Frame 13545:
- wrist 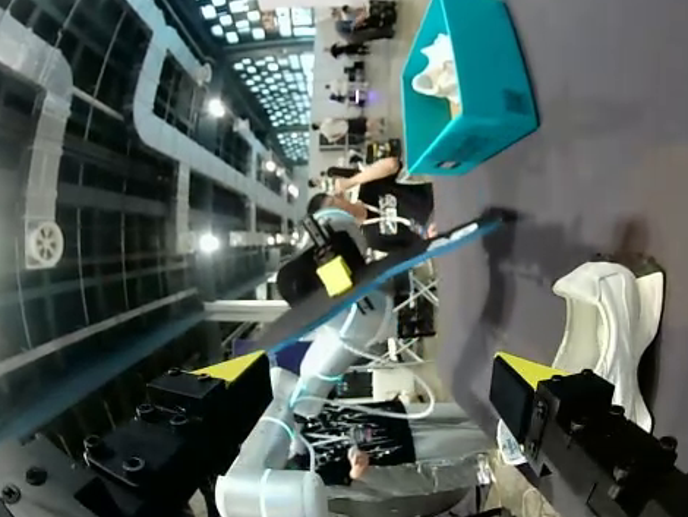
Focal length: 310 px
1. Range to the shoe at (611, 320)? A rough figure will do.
8 in.
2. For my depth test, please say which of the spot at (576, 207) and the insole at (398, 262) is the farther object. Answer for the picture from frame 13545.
The spot at (576, 207).
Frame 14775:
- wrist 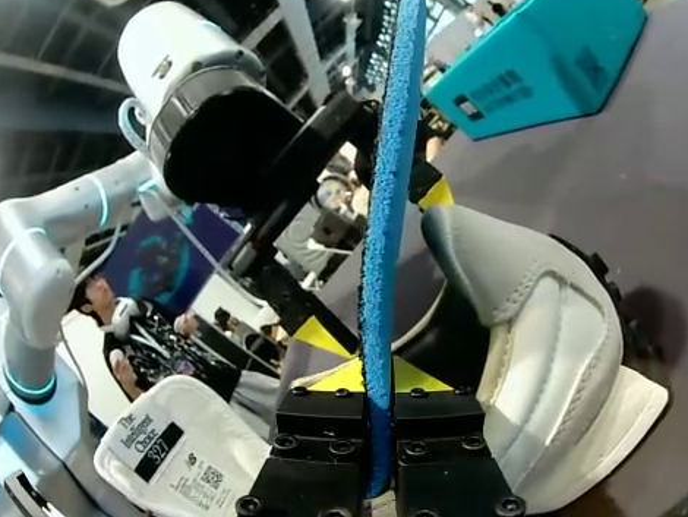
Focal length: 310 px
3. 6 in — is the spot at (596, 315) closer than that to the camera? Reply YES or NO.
YES.
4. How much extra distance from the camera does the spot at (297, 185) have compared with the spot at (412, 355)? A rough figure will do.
2 in.
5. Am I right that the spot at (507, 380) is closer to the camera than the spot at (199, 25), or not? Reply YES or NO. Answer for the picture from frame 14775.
YES.
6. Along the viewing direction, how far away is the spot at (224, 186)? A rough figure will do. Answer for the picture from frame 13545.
286 in.
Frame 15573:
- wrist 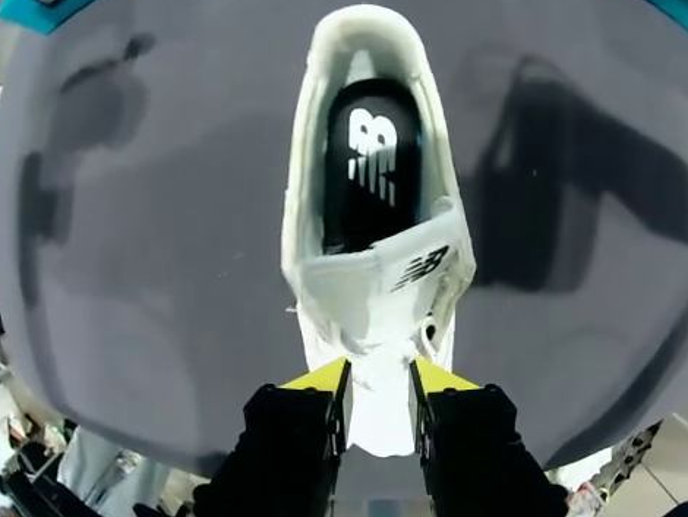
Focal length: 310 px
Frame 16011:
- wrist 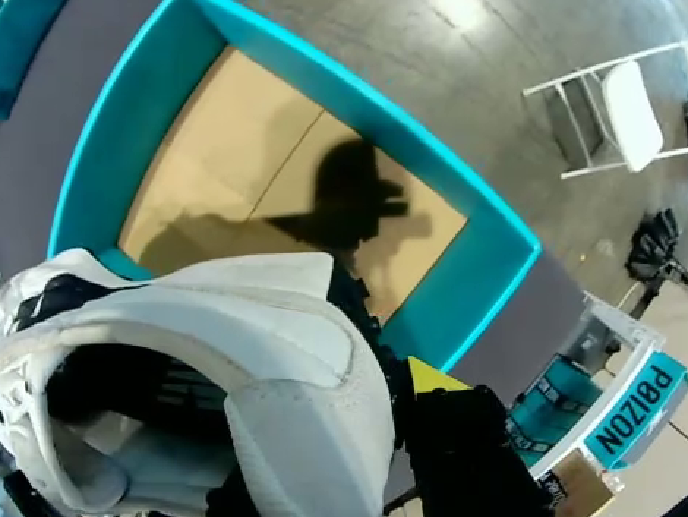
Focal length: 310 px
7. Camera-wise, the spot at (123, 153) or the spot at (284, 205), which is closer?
The spot at (123, 153).
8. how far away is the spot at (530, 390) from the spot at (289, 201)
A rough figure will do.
47 in.
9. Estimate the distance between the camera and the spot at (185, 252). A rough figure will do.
13 in.
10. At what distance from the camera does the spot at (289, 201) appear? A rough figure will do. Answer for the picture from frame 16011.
13 in.
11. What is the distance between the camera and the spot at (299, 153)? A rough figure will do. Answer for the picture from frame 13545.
292 in.
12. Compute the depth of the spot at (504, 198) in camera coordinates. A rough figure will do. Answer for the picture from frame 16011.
45 in.
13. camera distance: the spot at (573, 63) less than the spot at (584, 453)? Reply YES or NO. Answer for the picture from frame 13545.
NO.
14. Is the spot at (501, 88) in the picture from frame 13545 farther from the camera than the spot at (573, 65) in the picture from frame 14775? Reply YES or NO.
YES.
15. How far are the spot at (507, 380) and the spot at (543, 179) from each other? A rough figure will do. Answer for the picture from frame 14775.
11 in.
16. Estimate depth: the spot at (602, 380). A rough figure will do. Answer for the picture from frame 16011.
55 in.
